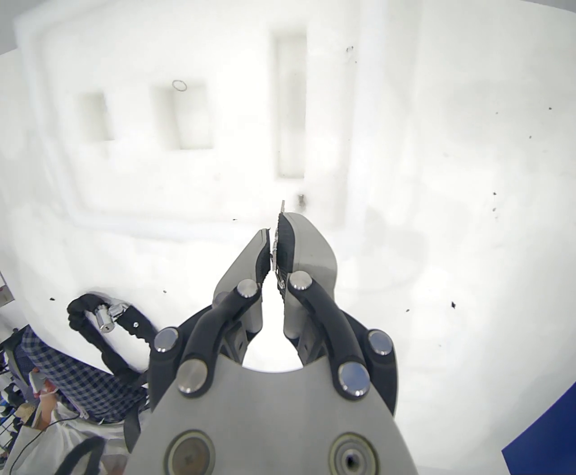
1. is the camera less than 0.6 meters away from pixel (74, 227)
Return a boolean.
true
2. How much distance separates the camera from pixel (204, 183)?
About 0.183 meters from the camera.
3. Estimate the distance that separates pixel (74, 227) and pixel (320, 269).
Straight line: 0.372 meters.
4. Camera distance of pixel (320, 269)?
Somewhere near 0.095 meters.
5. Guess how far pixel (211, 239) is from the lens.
0.203 meters, roughly.
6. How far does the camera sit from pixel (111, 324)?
It's roughly 0.305 meters from the lens.
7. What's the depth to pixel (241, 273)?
Roughly 0.099 meters from the viewpoint.
